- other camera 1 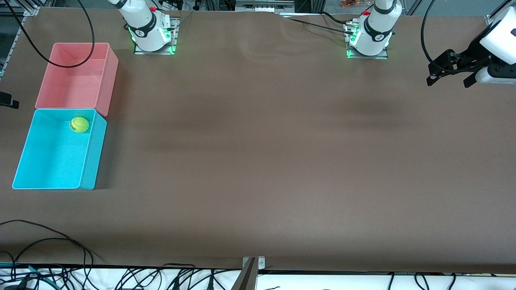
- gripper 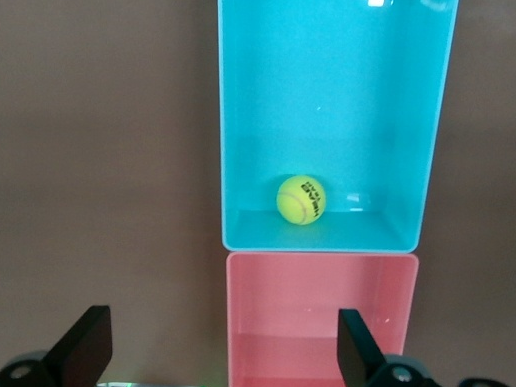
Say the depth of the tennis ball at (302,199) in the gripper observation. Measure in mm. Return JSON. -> {"value_mm": 506}
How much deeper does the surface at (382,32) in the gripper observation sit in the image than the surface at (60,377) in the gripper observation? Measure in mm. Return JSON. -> {"value_mm": 369}
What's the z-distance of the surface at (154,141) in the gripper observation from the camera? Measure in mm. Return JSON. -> {"value_mm": 533}
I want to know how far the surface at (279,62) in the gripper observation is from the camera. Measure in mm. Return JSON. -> {"value_mm": 497}
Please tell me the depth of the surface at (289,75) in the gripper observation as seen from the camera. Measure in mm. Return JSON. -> {"value_mm": 503}
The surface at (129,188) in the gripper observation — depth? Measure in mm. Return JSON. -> {"value_mm": 559}
